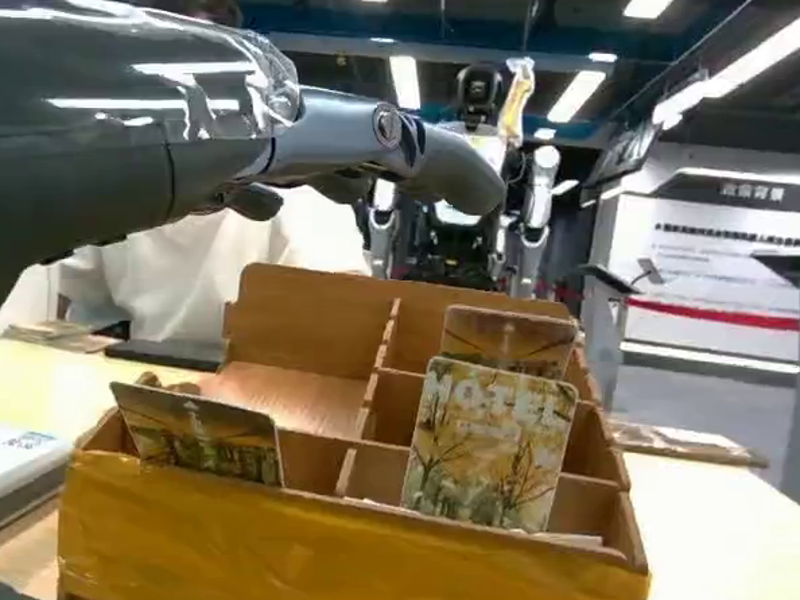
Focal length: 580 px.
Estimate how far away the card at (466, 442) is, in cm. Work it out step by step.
Actual size ≈ 5.3 cm
Edges: (414, 431), (560, 462)
Apparent size = √((560 - 414)² + (462 - 431)²) = 149 px
Distance = focal length · actual size / apparent size = 580 · 5.3 / 149 = 20.6 cm
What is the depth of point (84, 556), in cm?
20.8
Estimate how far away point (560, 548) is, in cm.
18.1
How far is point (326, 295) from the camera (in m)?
0.33
